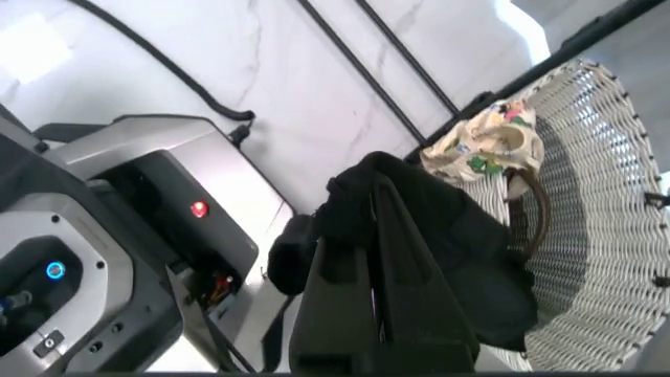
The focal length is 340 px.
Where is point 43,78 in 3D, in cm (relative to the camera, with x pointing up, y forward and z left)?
(26.4, 80.6, 69.4)

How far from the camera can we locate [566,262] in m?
0.678

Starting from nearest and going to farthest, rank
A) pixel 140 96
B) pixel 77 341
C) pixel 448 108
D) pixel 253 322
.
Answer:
pixel 77 341 < pixel 253 322 < pixel 140 96 < pixel 448 108

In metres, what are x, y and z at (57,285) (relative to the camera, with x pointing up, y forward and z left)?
(-0.096, 0.327, 0.269)

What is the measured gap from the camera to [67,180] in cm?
34.1

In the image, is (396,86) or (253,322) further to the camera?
(396,86)

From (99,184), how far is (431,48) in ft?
3.020

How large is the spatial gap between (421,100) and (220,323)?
770mm

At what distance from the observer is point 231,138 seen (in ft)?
2.142

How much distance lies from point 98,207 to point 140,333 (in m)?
0.135

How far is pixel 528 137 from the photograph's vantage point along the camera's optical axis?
1.295 feet

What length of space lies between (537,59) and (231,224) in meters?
1.046

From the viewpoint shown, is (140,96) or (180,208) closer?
(180,208)

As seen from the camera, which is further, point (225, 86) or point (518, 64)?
point (518, 64)

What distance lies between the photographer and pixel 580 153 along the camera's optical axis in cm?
64.6

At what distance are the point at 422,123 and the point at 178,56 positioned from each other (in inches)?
26.67

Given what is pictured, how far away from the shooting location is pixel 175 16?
87.8 centimetres

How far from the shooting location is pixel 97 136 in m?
0.580

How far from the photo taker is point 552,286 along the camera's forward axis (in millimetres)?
679

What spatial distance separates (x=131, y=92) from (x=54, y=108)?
17.5cm

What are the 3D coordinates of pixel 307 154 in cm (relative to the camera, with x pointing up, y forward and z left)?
(8.8, 89.5, 6.5)

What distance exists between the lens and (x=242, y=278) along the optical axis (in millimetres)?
606

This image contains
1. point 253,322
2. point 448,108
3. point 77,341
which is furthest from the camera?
point 448,108
